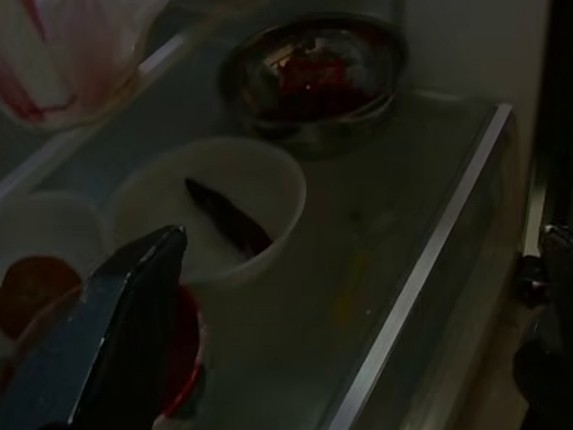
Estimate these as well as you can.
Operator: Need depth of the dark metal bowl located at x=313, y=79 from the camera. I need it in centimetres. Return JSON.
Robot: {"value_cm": 59.1}
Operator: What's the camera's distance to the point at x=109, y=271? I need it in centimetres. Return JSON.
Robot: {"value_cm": 8.8}
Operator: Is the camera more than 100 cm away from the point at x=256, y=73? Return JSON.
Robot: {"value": false}
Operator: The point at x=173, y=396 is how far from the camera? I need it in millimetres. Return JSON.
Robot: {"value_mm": 354}
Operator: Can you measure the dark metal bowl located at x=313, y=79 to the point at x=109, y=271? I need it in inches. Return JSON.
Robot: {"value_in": 20.7}
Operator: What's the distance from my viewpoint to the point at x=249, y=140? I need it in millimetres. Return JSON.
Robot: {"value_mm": 531}
